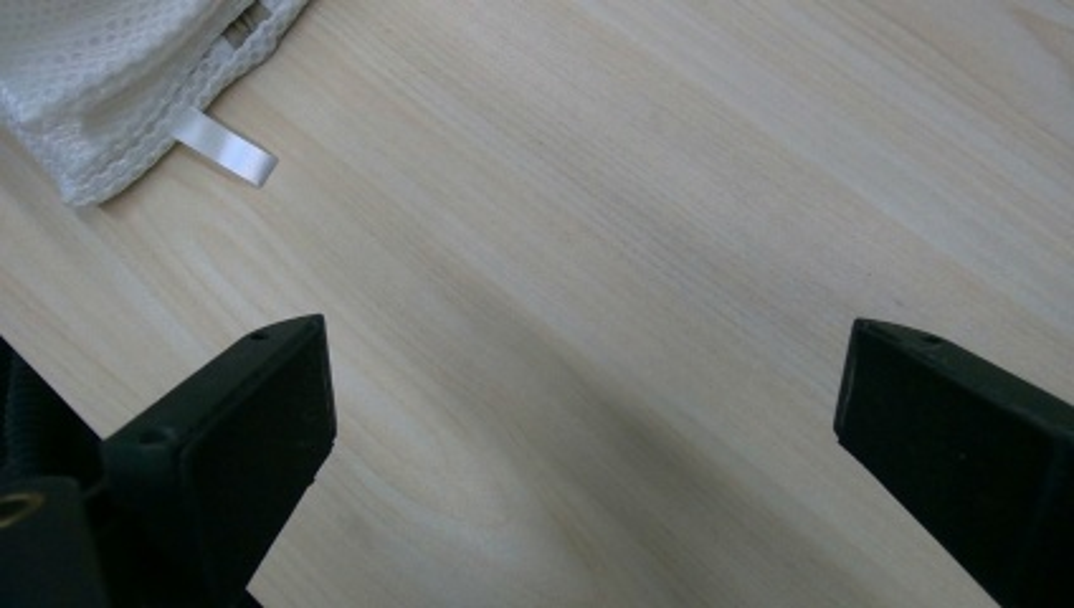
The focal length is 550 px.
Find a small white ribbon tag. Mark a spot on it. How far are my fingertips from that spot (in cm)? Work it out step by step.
Where the fingertips would meet: pixel (579, 335), depth ~ 11.2 cm
Small white ribbon tag: pixel (226, 143), depth ~ 16.7 cm
Ahead = object depth - fingertip depth = 16.7 - 11.2 = 5.5 cm
Right of the fingertips ~ -10.3 cm
Down from the fingertips ~ -5.6 cm
Straight-line distance = sqrt(ahead**2 + right**2 + down**2) = sqrt(5.5**2 + (-10.3)**2 + (-5.6)**2) = 12.9 cm
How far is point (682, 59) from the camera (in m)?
0.159
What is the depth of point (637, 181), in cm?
15.5
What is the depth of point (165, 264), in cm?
16.7
